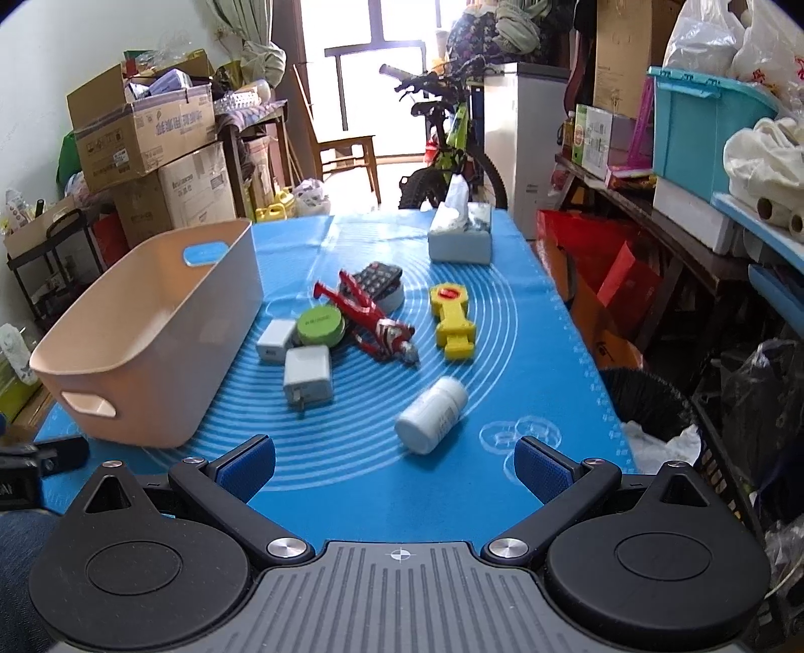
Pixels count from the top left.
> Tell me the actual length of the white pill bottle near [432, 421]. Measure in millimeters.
Best guess, 69 millimeters.
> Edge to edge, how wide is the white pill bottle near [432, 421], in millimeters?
36 millimeters wide.
